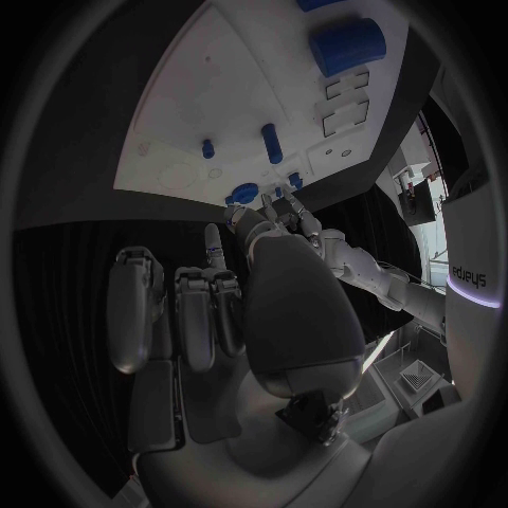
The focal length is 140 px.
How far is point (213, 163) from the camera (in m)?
0.178
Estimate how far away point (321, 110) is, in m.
0.125
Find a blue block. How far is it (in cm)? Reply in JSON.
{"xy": [269, 132], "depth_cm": 13.7}
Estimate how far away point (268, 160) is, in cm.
22.4
